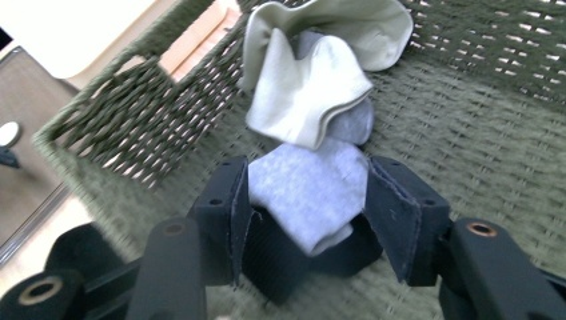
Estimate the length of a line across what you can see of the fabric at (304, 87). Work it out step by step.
Physical size ≈ 7.5 cm
Endpoints: (262, 75), (356, 103)
Size in pixels = √((356 - 262)² + (103 - 75)²) = 98 px
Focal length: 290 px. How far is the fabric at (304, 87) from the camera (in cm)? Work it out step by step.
Distance = focal length × physical size / size in pixels = 290 × 7.5 / 98 = 22.2 cm
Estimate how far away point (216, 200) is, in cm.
7.5
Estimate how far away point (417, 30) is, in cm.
24.7
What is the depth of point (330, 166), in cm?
20.4
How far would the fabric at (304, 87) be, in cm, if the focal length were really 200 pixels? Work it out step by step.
Distance = focal length × physical size / size in pixels = 200 × 7.5 / 98 = 15.3 cm
